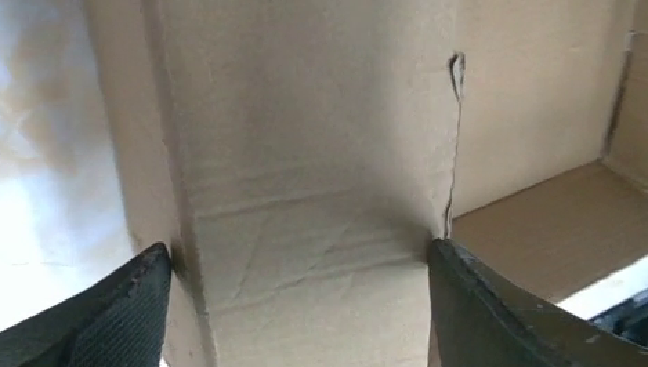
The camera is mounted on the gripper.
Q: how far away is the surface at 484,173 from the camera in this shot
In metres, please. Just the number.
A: 0.285
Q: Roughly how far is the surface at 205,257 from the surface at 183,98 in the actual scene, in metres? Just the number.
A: 0.035
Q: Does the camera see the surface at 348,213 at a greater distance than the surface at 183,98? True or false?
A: True.
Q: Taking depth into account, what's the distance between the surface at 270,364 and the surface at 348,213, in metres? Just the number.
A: 0.042
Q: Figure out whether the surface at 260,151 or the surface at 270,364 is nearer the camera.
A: surface at 260,151
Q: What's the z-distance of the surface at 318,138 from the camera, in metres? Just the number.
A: 0.123
